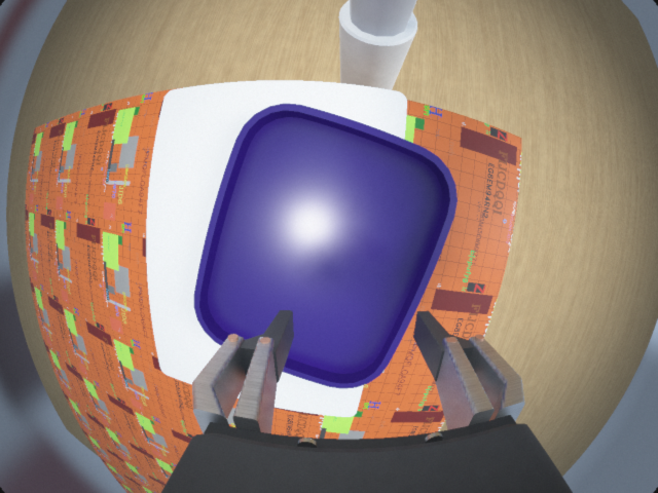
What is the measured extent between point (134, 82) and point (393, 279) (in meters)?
1.98

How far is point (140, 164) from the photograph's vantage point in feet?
0.84

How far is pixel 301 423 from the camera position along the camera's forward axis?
0.30 metres

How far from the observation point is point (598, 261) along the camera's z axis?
1.11m

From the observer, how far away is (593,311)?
3.836ft

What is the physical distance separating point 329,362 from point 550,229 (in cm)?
159.3

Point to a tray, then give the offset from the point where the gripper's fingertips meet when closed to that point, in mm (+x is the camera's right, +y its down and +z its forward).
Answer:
(323, 240), offset (-21, -51, 115)

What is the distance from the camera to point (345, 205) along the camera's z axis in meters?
0.25

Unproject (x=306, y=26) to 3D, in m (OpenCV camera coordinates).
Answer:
(-0.122, -1.213, 1.021)

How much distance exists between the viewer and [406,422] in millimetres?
291

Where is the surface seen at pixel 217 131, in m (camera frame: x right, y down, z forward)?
(-0.125, -0.128, 0.245)

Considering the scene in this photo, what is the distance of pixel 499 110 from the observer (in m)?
1.04

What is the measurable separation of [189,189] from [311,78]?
1.13 m

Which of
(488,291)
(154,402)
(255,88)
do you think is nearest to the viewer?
(255,88)

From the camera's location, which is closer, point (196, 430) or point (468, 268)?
point (468, 268)

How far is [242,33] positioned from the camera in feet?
3.40

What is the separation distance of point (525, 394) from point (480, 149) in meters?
2.12

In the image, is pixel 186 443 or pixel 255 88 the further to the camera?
pixel 186 443
